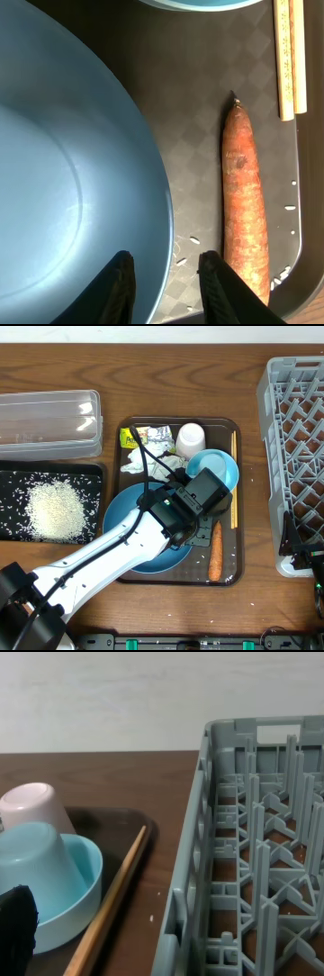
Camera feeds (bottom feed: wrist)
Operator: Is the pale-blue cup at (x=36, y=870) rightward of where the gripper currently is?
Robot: No
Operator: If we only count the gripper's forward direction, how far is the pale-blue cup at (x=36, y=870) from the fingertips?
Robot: 128mm
